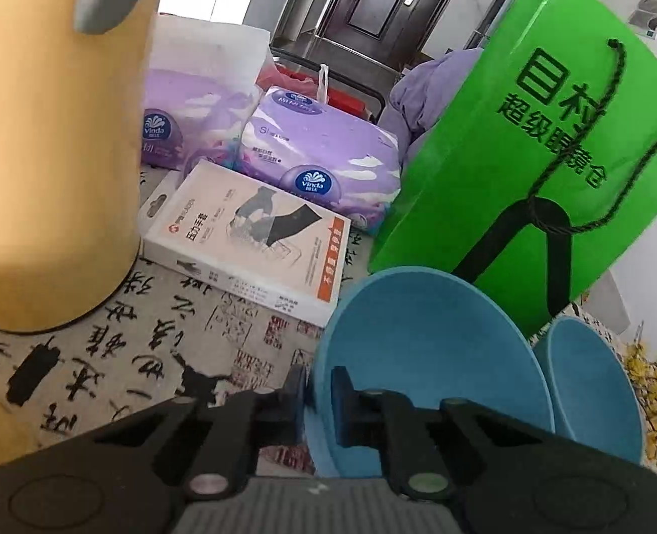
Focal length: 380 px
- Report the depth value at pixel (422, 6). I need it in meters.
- 3.440 m
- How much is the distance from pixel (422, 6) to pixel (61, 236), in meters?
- 4.606 m
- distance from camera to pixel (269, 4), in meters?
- 2.243 m
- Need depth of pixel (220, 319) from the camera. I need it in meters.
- 0.223 m
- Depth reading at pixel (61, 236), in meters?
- 0.137 m
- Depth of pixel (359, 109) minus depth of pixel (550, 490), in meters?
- 1.016 m
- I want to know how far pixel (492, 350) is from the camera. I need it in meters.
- 0.212 m
